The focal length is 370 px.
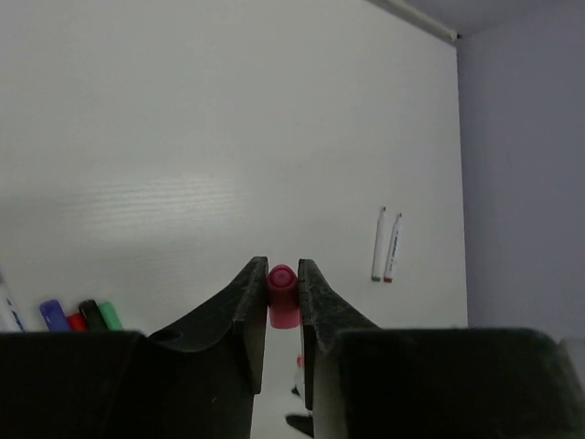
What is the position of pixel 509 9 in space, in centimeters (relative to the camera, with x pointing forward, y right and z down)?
(65.3, 39.2, -37.8)

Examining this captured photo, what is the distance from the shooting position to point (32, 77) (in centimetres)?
26.7

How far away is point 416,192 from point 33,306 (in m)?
0.543

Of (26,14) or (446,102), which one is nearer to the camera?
(26,14)

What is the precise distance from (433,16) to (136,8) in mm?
557

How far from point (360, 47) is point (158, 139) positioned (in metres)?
0.339

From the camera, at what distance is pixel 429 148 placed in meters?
0.648

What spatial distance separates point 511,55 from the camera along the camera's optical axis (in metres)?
0.691

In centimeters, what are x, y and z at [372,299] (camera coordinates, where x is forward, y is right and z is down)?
(53.2, 11.6, 11.8)

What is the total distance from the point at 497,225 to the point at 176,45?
0.681m

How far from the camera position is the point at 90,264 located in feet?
0.951

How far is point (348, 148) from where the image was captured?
50.1cm

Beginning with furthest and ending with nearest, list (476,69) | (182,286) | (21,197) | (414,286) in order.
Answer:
(476,69)
(414,286)
(182,286)
(21,197)

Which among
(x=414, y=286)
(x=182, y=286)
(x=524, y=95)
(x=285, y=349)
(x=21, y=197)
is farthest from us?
(x=524, y=95)

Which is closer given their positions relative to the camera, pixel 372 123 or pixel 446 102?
pixel 372 123

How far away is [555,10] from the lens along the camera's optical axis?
0.636m

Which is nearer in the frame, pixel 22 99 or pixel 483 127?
pixel 22 99

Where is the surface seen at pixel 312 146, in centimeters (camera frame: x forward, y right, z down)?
(45.5, 2.4, -9.0)

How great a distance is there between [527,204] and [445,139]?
20.5cm

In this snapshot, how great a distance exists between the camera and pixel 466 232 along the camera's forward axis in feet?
2.572

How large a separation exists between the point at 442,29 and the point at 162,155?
2.047 ft

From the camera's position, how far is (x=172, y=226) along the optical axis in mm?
336

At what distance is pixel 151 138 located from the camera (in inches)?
12.76
